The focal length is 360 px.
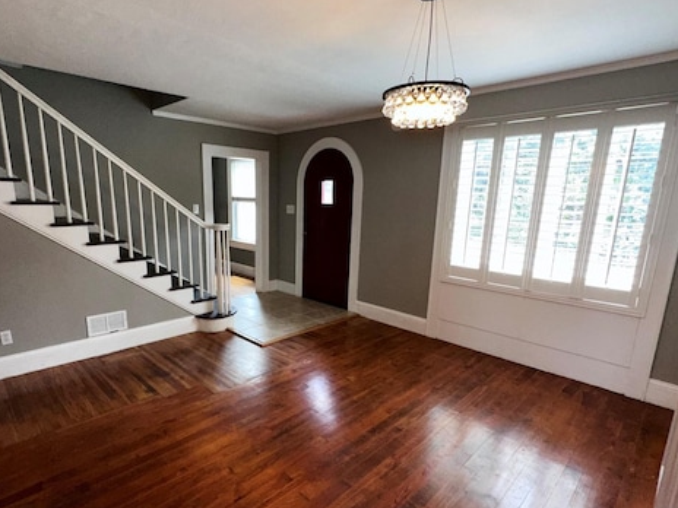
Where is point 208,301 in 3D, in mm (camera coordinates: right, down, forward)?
(-1516, 555, 3949)

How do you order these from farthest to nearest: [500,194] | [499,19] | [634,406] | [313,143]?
[313,143] > [500,194] > [634,406] > [499,19]

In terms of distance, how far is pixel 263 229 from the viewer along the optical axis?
5.51m

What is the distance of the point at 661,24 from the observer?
219 centimetres

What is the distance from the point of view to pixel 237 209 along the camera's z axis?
677 cm

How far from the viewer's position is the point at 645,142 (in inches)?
113

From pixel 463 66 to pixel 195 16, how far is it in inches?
73.9

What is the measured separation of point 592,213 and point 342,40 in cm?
234

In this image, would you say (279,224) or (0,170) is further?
(279,224)

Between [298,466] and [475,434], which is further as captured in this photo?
[475,434]

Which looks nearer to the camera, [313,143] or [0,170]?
[0,170]

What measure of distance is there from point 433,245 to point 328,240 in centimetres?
156

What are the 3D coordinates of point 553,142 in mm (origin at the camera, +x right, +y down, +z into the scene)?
(1746, -907, 3238)

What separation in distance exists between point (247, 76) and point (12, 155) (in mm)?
2428

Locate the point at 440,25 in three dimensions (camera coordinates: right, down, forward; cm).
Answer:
(55, -127, 218)

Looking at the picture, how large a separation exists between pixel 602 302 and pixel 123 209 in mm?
4733

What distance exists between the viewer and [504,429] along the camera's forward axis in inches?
96.8

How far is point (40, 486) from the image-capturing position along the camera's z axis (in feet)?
5.35

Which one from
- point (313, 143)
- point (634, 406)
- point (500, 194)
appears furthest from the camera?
point (313, 143)

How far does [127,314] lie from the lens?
3317mm

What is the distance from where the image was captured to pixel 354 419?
7.99ft

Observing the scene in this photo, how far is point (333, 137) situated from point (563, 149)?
100 inches

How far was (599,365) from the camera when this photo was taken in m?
3.13
